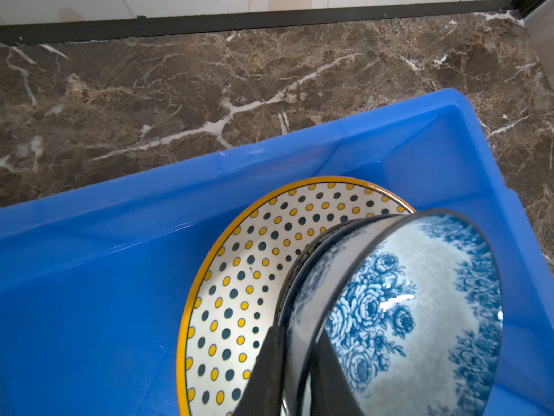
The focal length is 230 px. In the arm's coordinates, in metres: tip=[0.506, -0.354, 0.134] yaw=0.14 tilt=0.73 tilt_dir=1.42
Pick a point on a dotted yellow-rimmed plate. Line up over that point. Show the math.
Dotted yellow-rimmed plate: pixel (234, 292)
Going straight down, the gripper lands at: (293, 343)
Error right in the image: about -0.023 m
Error up in the image: about 0.011 m
Image right, in the arm's axes = (cos(yaw), sin(yaw)) = (cos(0.14), sin(0.14)) = (0.990, 0.140)
Image up, in the arm's axes = (-sin(yaw), cos(yaw)) = (-0.140, 0.990)
Move = error right * image right + error up * image up = -0.023 * (0.990, 0.140) + 0.011 * (-0.140, 0.990) = (-0.024, 0.008) m
Target = tip + move = (0.506, -0.354) + (-0.024, 0.008) = (0.482, -0.346) m
Distance to move = sqrt((-0.024)^2 + 0.008^2) = 0.025 m
Lined up already (within 0.02 m)? 0.025 >= 0.02, so no
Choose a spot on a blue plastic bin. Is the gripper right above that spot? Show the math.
Blue plastic bin: pixel (82, 262)
Going straight down, the gripper lands at: (293, 343)
Error right in the image: about -0.132 m
Error up in the image: about 0.031 m
Image right, in the arm's axes = (cos(yaw), sin(yaw)) = (cos(0.14), sin(0.14)) = (0.990, 0.140)
Image up, in the arm's axes = (-sin(yaw), cos(yaw)) = (-0.140, 0.990)
Move = error right * image right + error up * image up = -0.132 * (0.990, 0.140) + 0.031 * (-0.140, 0.990) = (-0.135, 0.012) m
Target = tip + move = (0.506, -0.354) + (-0.135, 0.012) = (0.371, -0.342) m
Distance to move = sqrt((-0.135)^2 + 0.012^2) = 0.136 m
Lined up (within 0.02 m)? 0.136 >= 0.02, so no
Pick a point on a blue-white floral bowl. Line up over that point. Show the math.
Blue-white floral bowl: pixel (401, 292)
Going straight down, the gripper lands at: (293, 343)
Error right in the image: about 0.069 m
Error up in the image: about 0.015 m
Image right, in the arm's axes = (cos(yaw), sin(yaw)) = (cos(0.14), sin(0.14)) = (0.990, 0.140)
Image up, in the arm's axes = (-sin(yaw), cos(yaw)) = (-0.140, 0.990)
Move = error right * image right + error up * image up = 0.069 * (0.990, 0.140) + 0.015 * (-0.140, 0.990) = (0.066, 0.025) m
Target = tip + move = (0.506, -0.354) + (0.066, 0.025) = (0.572, -0.329) m
Distance to move = sqrt(0.066^2 + 0.025^2) = 0.071 m
Lined up already (within 0.02 m)? 0.071 >= 0.02, so no
